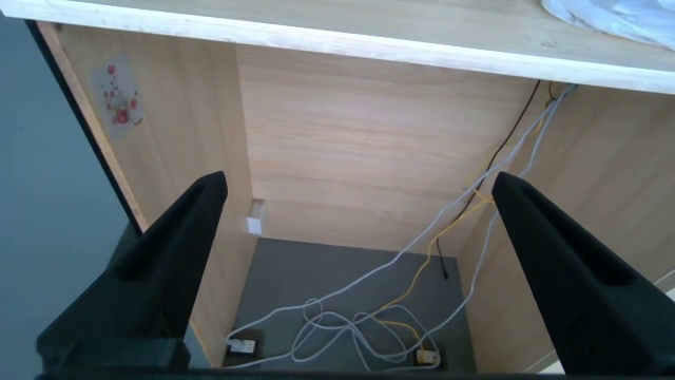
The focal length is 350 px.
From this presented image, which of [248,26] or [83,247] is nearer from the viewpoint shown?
[248,26]

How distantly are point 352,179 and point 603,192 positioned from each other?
0.57 metres

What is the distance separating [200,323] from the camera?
2.447 ft

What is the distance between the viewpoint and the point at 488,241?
1.01m

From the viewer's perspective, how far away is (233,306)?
3.282 ft

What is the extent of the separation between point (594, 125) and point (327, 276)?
0.81m

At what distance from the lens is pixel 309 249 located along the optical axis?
1.20 m

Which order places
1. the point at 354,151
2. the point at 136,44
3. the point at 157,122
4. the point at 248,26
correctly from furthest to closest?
the point at 354,151, the point at 157,122, the point at 136,44, the point at 248,26

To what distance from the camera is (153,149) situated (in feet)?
1.55

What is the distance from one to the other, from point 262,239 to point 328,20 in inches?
39.47

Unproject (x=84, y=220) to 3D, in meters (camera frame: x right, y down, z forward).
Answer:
(-0.806, 0.069, 1.114)

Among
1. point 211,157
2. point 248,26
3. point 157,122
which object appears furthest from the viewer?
point 211,157

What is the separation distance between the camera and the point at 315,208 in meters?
1.09

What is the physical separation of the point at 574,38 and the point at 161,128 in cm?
48.7

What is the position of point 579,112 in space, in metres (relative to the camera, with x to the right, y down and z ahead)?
(0.488, -0.174, 0.712)

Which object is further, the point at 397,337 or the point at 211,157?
the point at 397,337

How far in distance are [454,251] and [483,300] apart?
22.3 centimetres

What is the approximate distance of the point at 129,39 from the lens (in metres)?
0.40

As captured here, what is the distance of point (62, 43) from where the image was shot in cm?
30.7

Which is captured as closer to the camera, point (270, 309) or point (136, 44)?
point (136, 44)

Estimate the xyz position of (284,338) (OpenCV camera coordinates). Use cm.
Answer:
(-15.7, 40.6, 102.0)

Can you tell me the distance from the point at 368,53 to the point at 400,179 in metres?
0.74

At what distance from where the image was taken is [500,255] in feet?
3.12
